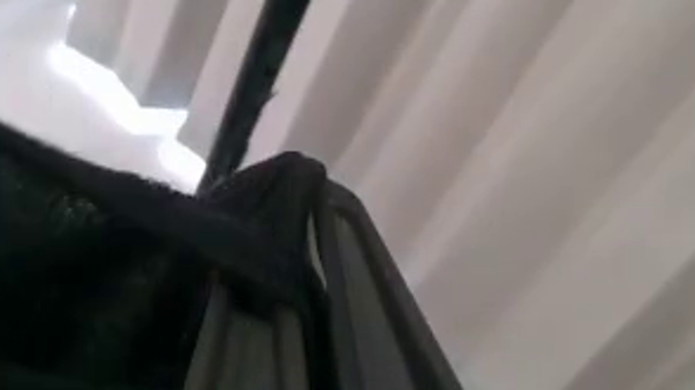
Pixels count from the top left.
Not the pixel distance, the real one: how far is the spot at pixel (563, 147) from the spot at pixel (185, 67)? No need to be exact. Best guess: 0.8 meters.
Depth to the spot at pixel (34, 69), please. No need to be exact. 1.6 meters or so.
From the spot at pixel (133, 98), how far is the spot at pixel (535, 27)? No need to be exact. Just about 0.9 meters.
